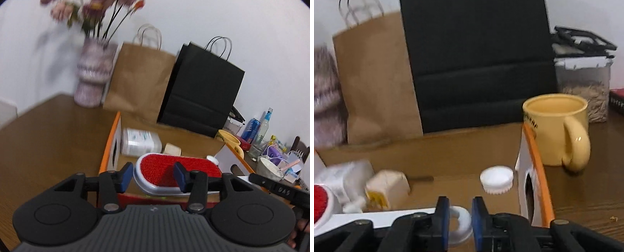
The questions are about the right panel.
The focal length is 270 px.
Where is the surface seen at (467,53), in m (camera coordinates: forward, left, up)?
(0.450, 0.001, 0.126)

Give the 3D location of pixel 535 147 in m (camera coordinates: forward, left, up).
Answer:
(0.263, -0.067, -0.022)

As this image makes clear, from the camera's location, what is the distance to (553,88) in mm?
443

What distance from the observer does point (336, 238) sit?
7.5cm

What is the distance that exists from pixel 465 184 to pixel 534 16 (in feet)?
0.94

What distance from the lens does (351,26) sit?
566mm

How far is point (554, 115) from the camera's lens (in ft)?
1.08

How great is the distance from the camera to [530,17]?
0.41 m

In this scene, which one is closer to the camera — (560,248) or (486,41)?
(560,248)

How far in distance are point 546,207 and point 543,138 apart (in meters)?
0.19

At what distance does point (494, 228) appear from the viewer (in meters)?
0.10

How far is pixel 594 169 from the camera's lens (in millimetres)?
329

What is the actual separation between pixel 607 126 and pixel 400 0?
1.452 feet

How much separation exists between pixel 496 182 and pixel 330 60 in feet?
1.66

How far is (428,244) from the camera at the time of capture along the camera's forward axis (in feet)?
0.28

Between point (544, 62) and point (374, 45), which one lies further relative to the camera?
point (374, 45)

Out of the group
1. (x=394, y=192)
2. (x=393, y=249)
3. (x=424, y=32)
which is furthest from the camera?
(x=424, y=32)

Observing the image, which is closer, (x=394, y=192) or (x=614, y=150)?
(x=394, y=192)

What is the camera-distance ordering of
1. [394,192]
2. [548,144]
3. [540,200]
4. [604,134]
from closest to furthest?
1. [540,200]
2. [394,192]
3. [548,144]
4. [604,134]

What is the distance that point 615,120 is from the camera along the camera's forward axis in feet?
1.52

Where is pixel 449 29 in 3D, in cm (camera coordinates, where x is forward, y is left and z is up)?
(44.2, 3.2, 16.7)

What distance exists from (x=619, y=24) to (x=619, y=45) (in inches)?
1.91

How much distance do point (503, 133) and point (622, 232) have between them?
0.619 feet
